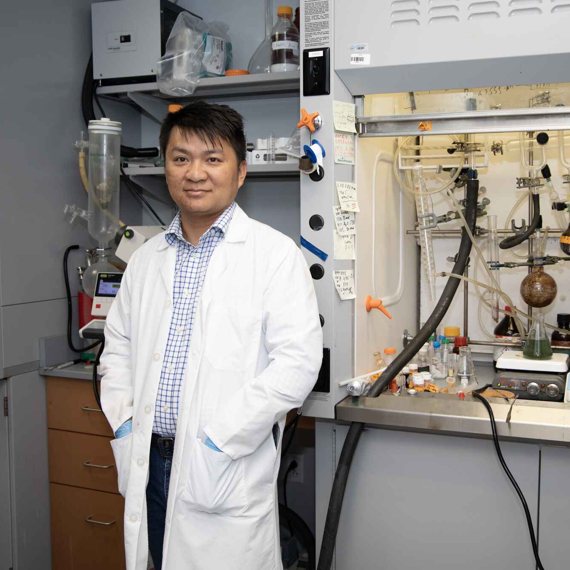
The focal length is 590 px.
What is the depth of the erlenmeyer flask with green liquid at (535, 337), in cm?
198.5
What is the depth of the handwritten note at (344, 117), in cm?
177.9
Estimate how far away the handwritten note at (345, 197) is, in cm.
180.1
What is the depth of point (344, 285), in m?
1.805
